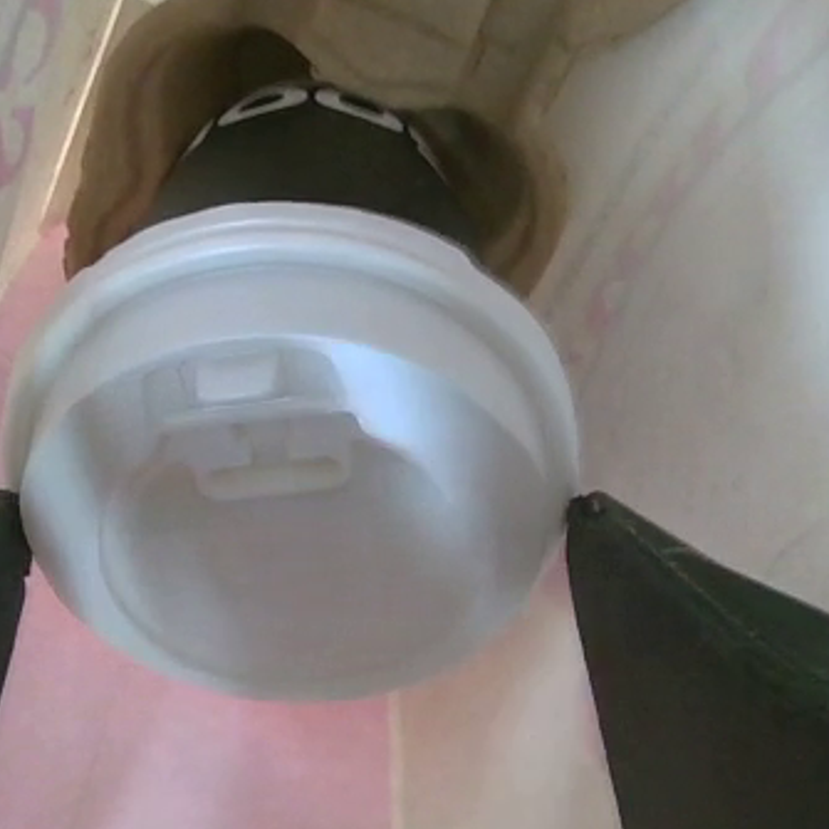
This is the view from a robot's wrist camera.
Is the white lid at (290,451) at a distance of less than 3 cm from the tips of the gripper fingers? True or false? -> true
